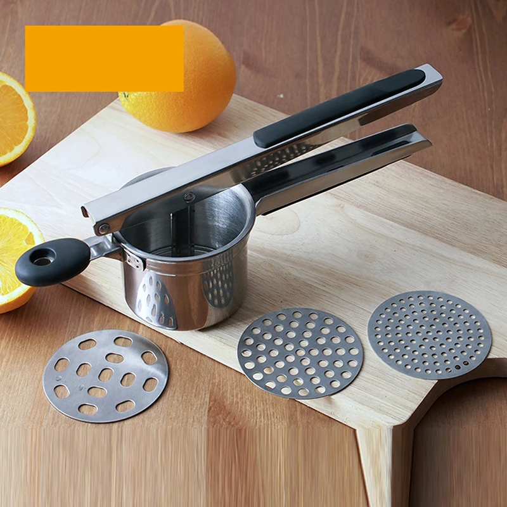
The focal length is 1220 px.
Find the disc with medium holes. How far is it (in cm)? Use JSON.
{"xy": [300, 353], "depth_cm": 74.9}
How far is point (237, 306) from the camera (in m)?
0.775
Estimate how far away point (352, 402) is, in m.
0.724
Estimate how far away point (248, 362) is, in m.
0.744
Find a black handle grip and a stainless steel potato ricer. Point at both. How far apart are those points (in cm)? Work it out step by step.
Black handle grip: pixel (337, 108), depth ≈ 75.9 cm
Stainless steel potato ricer: pixel (225, 204), depth ≈ 77.4 cm
Gap in the image plane ≈ 9.2 cm
Depth gap = 77.4 - 75.9 = 1.5 cm
Distance = sqrt(gap in the image plane^2 + depth gap^2) = sqrt(9.2^2 + 1.5^2) = 9.3 cm
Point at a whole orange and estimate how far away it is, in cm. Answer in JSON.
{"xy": [196, 84], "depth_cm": 87.0}
